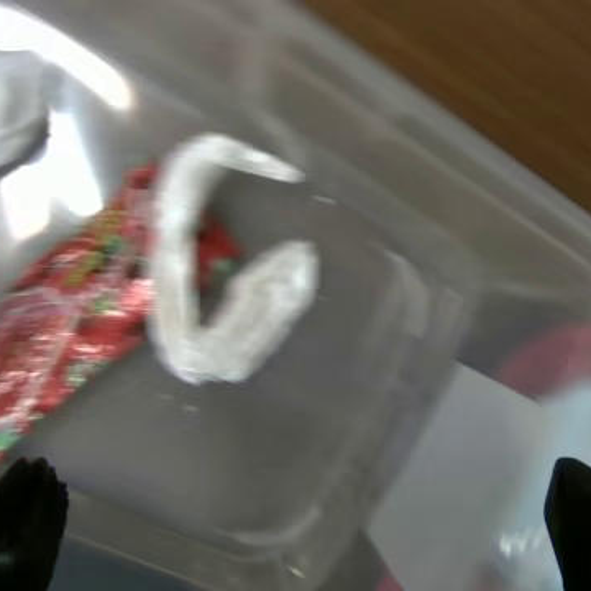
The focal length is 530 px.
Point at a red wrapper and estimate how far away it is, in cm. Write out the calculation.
Position in the image: (73, 311)
Opposite edges: (16, 282), (98, 368)
Apparent size = √((98 - 16)² + (368 - 282)²) = 119 px
Physical size ≈ 4.2 cm
Depth = focal length × physical size / apparent size = 530 × 4.2 / 119 = 18.7 cm
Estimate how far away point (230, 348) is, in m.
0.203
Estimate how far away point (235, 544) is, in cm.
23.6
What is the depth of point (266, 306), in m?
0.207
